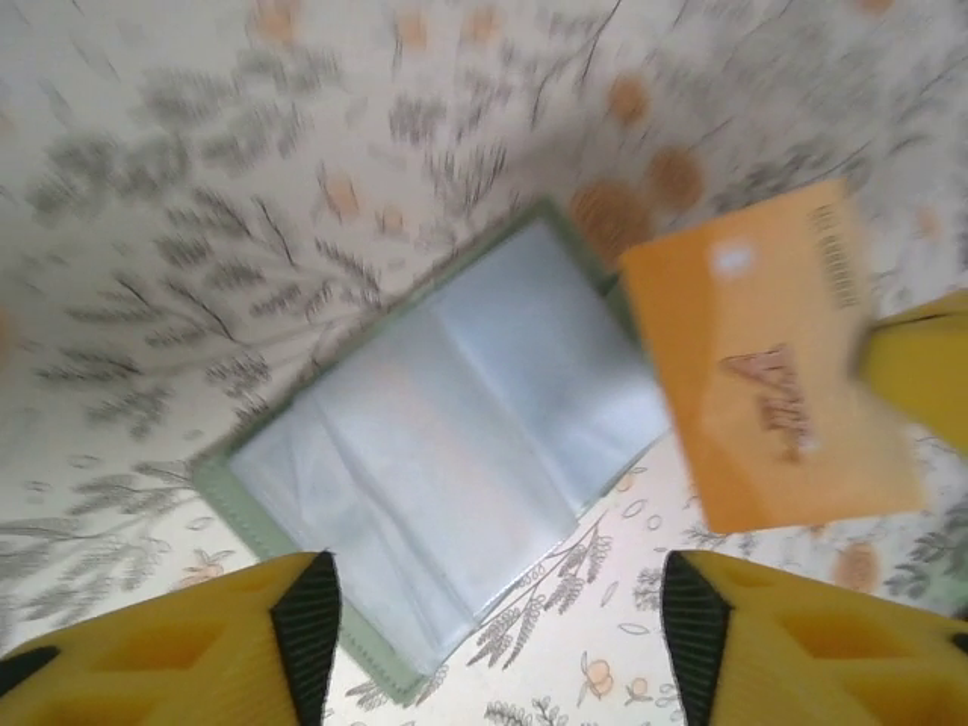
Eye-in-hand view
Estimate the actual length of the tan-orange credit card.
Approx. 0.083 meters.

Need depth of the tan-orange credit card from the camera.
Approx. 0.147 meters.

